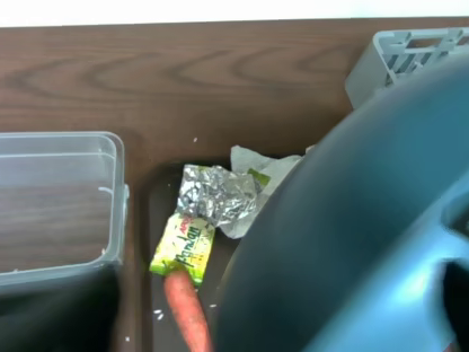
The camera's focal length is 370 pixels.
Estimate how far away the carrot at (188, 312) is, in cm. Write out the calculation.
Actual span ≈ 2.5 cm
Opposite edges: (175, 317), (201, 308)
Span in the image = √((201 − 175)² + (317 − 308)²) = 28 px
Distance from the camera = focal length × actual span / span in the image = 370 × 2.5 / 28 = 33.0 cm
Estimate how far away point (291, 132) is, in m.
0.52
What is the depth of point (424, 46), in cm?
57.4
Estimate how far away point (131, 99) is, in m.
0.49
